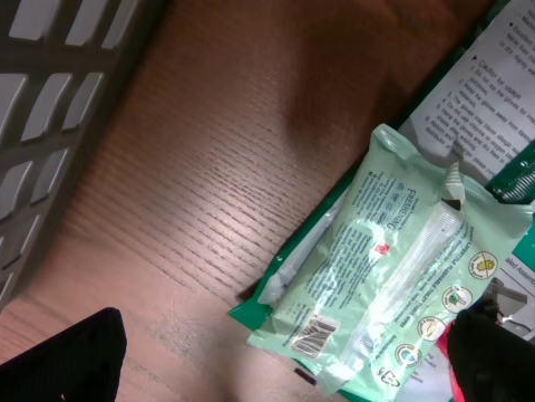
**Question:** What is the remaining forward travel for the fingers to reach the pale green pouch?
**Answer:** 6.5 centimeters

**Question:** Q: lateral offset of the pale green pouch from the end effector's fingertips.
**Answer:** right: 5.3 centimeters

